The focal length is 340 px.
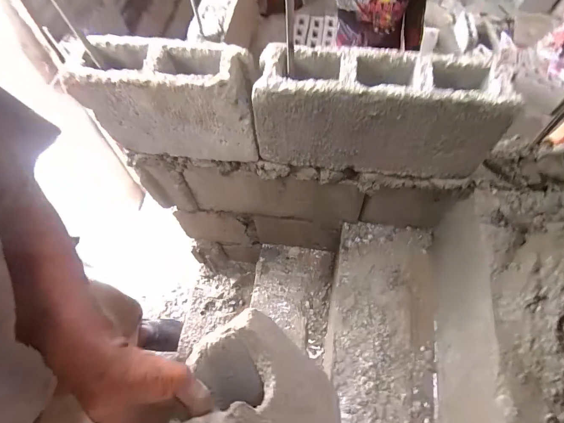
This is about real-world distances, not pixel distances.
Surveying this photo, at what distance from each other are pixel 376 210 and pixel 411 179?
22.5cm

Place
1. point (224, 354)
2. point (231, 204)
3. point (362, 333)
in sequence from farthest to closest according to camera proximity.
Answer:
point (231, 204) > point (362, 333) > point (224, 354)

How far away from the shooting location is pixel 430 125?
51.7 centimetres

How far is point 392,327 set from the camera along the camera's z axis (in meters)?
0.729

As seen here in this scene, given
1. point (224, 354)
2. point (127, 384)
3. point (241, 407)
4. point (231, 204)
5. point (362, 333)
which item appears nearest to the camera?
point (241, 407)

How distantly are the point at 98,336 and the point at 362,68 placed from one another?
0.497 metres

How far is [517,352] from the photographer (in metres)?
0.496

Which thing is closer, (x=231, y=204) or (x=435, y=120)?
(x=435, y=120)

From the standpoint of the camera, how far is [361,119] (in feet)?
1.732

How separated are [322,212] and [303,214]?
5.1 cm

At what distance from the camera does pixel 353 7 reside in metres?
1.553

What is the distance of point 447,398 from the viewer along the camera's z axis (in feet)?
2.138

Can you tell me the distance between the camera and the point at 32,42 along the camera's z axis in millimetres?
1619

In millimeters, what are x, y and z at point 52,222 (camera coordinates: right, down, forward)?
(-248, 12, 390)

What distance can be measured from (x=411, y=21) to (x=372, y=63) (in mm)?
1332

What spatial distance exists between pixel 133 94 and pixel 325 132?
12.18 inches

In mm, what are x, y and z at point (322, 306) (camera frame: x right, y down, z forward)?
(118, 271, 963)

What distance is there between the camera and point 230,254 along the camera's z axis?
1172 millimetres

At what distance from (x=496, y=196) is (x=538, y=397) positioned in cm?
35.0

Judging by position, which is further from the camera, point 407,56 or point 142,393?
point 407,56

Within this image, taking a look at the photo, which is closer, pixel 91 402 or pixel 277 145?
pixel 91 402

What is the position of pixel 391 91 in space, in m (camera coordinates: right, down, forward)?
(0.160, -0.175, 0.484)

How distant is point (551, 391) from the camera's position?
473 millimetres
